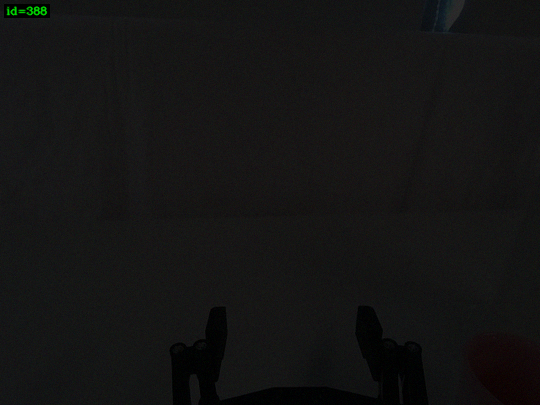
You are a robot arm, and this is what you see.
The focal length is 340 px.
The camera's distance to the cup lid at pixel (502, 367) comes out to 229 millimeters.
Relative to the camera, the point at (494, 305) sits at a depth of 317 millimeters.
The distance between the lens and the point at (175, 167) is 572 millimeters.
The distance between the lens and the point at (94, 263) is 440 millimeters.
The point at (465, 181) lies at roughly 666 millimeters from the camera.
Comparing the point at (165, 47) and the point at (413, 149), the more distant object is the point at (413, 149).
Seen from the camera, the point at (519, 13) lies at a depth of 630 millimeters.
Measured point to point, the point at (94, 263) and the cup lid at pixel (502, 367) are 448 millimeters apart.
